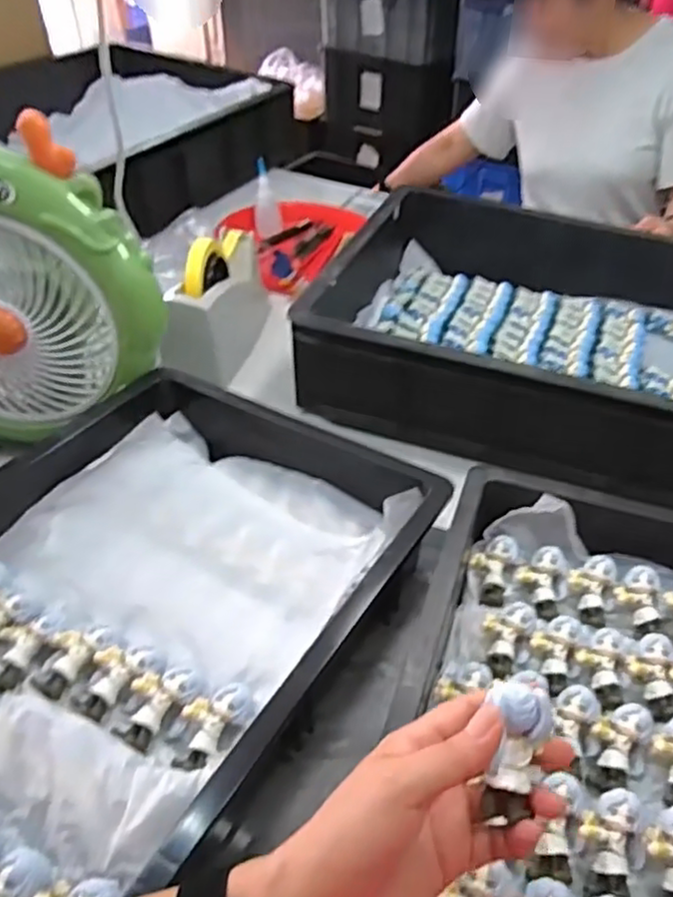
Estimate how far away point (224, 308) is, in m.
0.75
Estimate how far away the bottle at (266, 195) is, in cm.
101.2
